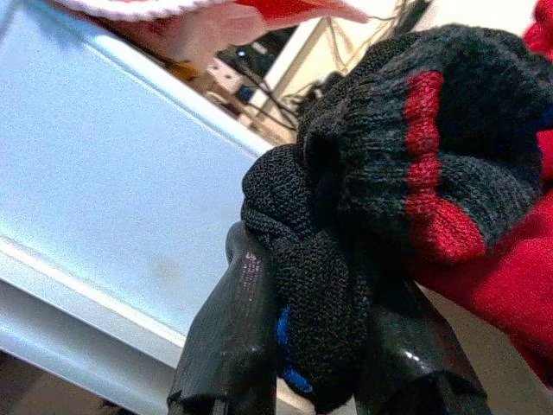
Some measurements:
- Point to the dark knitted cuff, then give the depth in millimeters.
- 389,199, 58 millimetres
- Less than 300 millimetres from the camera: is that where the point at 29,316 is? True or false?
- True.
